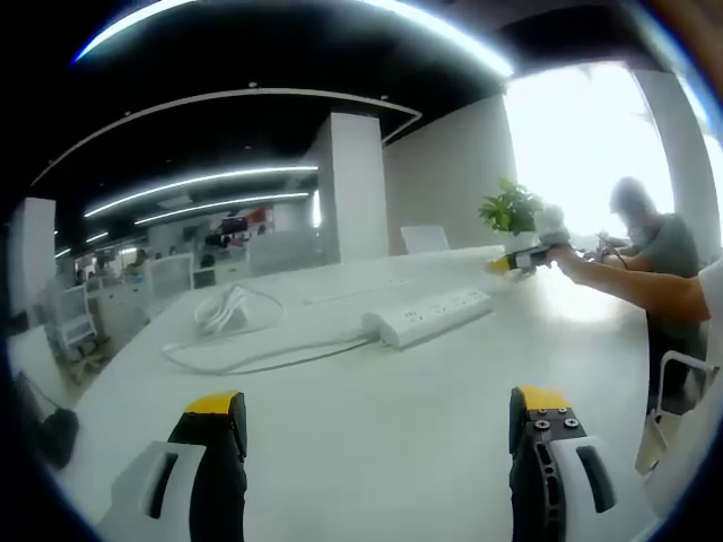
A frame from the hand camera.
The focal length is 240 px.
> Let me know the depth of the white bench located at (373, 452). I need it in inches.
5.1 in from the camera.
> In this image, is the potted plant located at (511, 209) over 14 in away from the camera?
yes
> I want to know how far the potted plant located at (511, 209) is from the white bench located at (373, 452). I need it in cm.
About 99.0 cm.
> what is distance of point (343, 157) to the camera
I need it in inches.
It's about 107.8 in away.
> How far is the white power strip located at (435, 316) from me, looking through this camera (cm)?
Close to 28.4 cm.
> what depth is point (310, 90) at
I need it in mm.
About 2074 mm from the camera.
